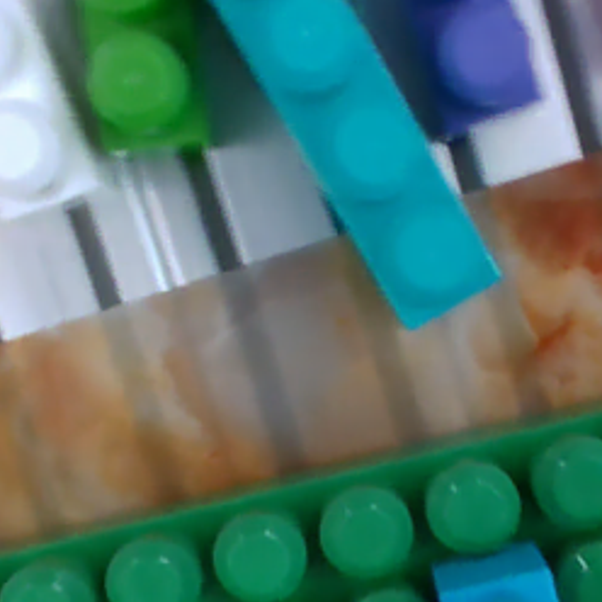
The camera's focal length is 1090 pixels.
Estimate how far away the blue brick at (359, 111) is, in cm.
29.0
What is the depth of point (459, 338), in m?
0.350
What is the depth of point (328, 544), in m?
0.318
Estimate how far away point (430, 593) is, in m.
0.333
